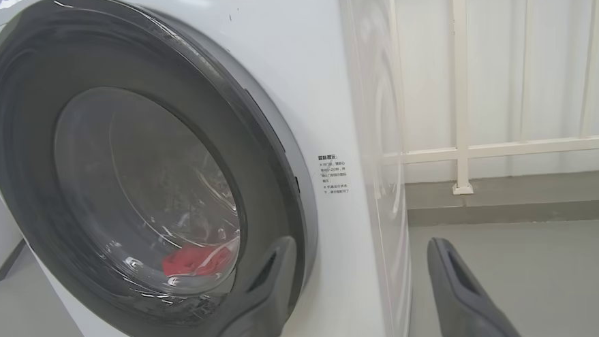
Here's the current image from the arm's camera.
**Question:** What distance is the machine at column 324, row 50 from the camera at?
A: 27.0 in
B: 12.7 in
**Answer:** B: 12.7 in

**Question:** In this image, which is closer: the clothes at column 198, row 261 or the white railing at column 526, row 146?
A: the white railing
B: the clothes
**Answer:** B: the clothes

**Question:** How far does pixel column 62, row 261 lie from the point of view of this shot?
A: 45.7 in
B: 20.9 in
C: 9.5 in
D: 99.9 in
**Answer:** B: 20.9 in

**Question:** Of pixel column 124, row 105 and pixel column 480, row 161, which is a longer way from the camera?
A: pixel column 480, row 161
B: pixel column 124, row 105
**Answer:** A: pixel column 480, row 161

**Question:** Need to know the nearer one: pixel column 582, row 331 or pixel column 148, row 60.
A: pixel column 582, row 331
B: pixel column 148, row 60
**Answer:** B: pixel column 148, row 60

**Question:** From the camera, how far is pixel column 148, row 269?
A: 41.1 in
B: 21.6 in
C: 78.1 in
**Answer:** B: 21.6 in

**Question:** Determine whether pixel column 126, row 165 is positioned at a distance of less than 50 in from the camera.
A: No
B: Yes
**Answer:** B: Yes

